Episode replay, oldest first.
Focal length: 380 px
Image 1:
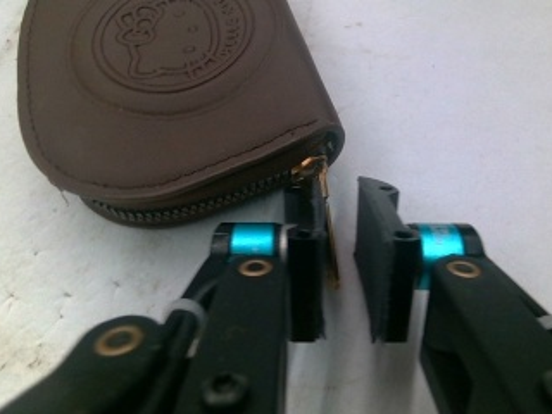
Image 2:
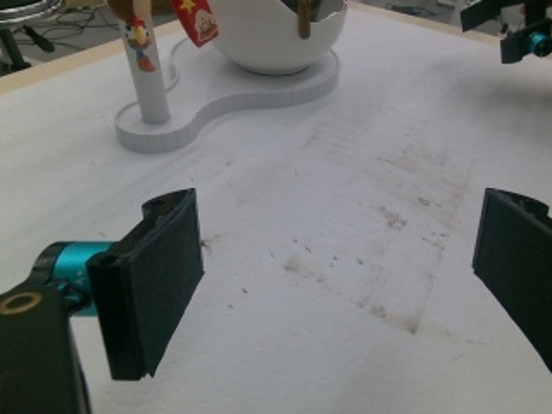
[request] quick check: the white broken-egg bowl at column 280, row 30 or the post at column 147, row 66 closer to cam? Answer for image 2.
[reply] post
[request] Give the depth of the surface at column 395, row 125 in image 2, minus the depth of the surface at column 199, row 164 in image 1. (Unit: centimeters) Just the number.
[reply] 22.1
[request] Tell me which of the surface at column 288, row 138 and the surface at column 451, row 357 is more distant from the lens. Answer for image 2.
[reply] surface at column 288, row 138
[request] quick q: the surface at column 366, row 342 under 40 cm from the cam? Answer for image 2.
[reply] yep
